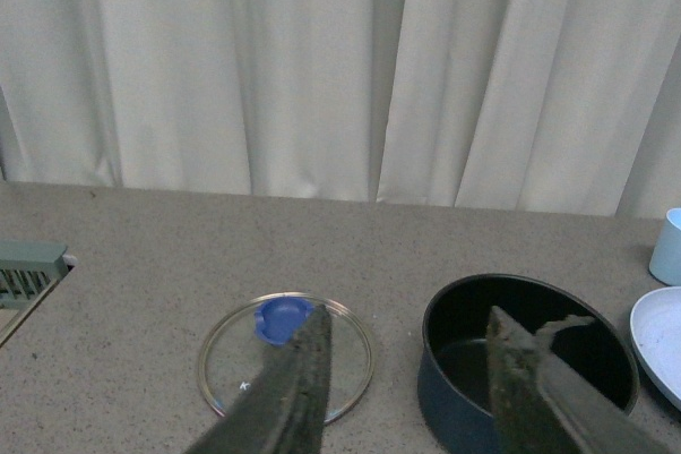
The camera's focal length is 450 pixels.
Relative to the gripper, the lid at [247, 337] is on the left.
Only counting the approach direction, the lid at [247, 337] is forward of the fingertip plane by 27cm.
